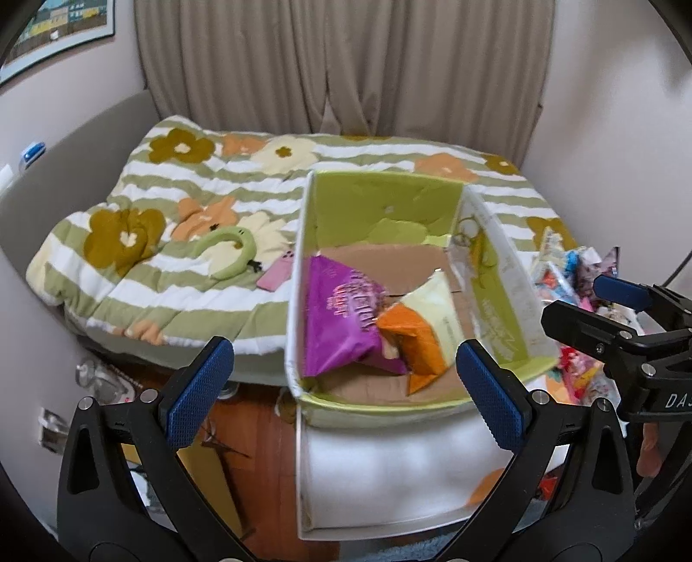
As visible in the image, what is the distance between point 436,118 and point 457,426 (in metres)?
1.420

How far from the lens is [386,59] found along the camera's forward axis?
39.19 inches

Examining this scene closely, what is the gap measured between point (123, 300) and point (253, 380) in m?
0.414

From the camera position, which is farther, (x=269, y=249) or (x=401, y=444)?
(x=269, y=249)

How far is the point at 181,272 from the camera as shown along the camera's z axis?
603 mm

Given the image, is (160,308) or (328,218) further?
(160,308)

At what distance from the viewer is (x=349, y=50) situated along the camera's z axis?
91.3cm

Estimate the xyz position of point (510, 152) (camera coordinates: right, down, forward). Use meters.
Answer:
(0.986, -0.677, 1.267)

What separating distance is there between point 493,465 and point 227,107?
5.402 feet

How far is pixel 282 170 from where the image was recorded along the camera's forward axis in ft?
3.111

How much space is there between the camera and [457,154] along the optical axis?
114.3 cm

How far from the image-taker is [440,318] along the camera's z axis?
260 millimetres

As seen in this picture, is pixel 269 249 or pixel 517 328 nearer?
pixel 517 328

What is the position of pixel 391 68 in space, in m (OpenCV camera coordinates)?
(0.227, -0.966, 1.033)

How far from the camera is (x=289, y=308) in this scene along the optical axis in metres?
0.208

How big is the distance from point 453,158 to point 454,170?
106 mm

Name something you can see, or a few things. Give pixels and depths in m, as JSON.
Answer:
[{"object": "striped floral quilt", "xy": [172, 215], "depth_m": 0.687}, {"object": "pink phone", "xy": [277, 269], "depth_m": 0.630}]

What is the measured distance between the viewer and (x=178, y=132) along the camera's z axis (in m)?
0.912
